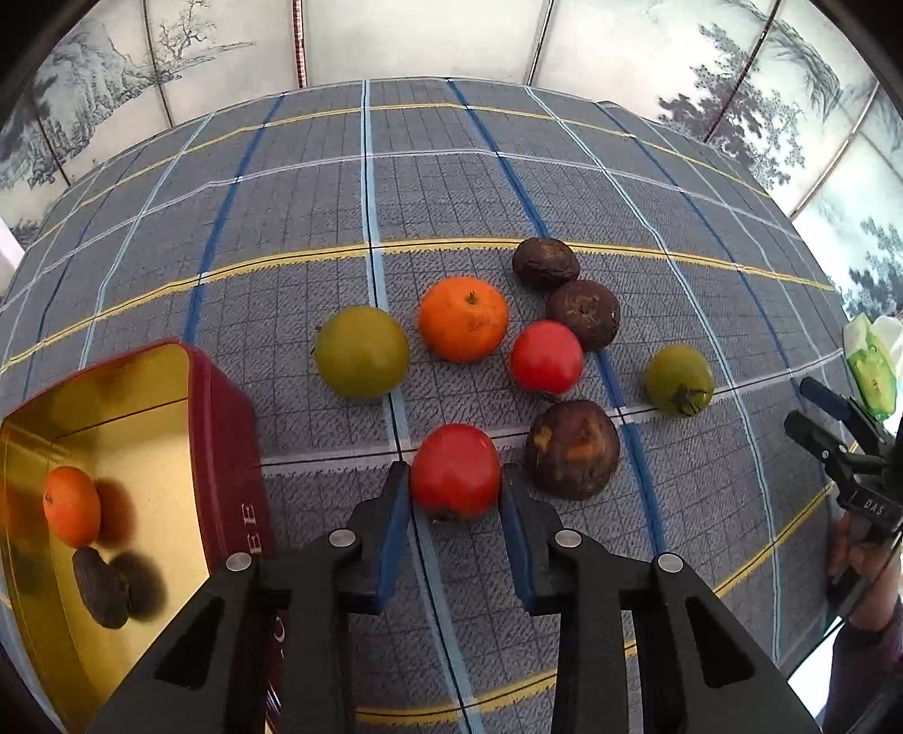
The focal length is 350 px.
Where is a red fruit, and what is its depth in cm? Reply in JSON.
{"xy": [455, 486], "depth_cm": 10.4}
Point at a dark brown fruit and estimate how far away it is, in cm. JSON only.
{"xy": [573, 449], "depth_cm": 11.8}
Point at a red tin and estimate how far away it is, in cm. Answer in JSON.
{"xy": [220, 407], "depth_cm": 9.9}
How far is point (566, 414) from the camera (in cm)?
12.5
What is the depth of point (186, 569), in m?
0.099
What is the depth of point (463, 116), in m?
0.259
